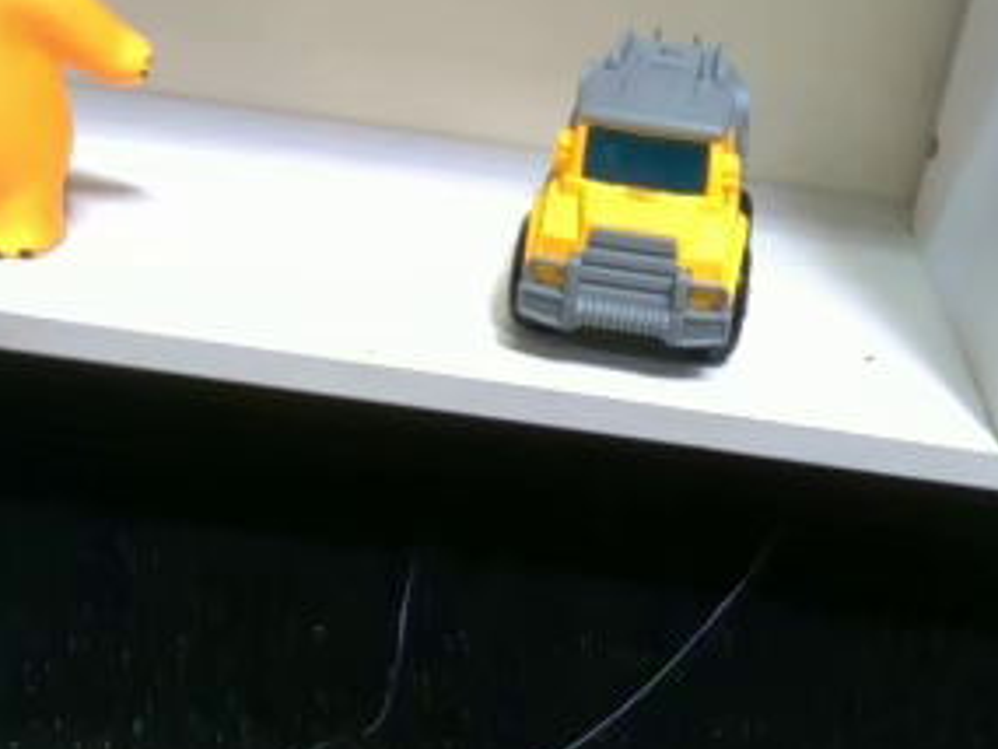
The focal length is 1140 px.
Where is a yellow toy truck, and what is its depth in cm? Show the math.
Location: (632, 257)
Edge pixels: (550, 176), (750, 211)
Size in pixels = sqrt((750 - 550)^2 + (211 - 176)^2) = 203 px
Physical size: about 5.6 cm
Depth = focal length * physical size / size in pixels = 1140 * 5.6 / 203 = 31.4 cm
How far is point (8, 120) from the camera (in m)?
0.305
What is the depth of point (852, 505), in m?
0.453
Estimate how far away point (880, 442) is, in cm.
30.7
